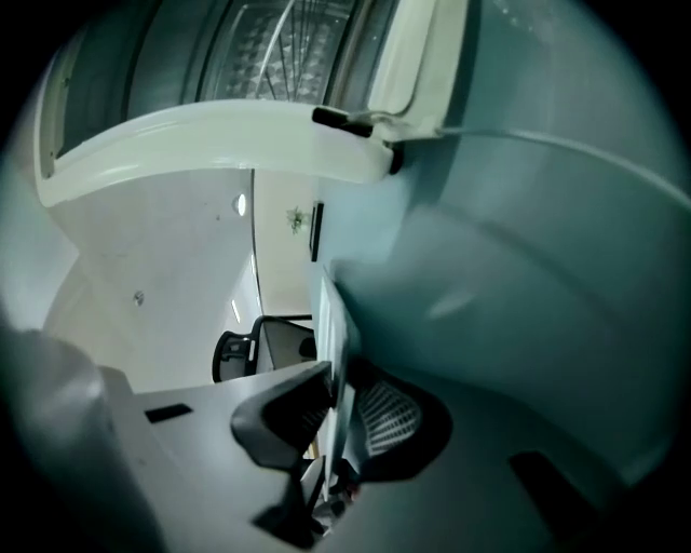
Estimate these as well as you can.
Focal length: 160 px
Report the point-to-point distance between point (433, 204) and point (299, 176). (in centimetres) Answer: About 63 centimetres apart.
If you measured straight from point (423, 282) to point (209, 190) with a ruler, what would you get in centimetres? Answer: Straight line: 481 centimetres.
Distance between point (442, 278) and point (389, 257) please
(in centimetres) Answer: Around 4 centimetres, point to point.
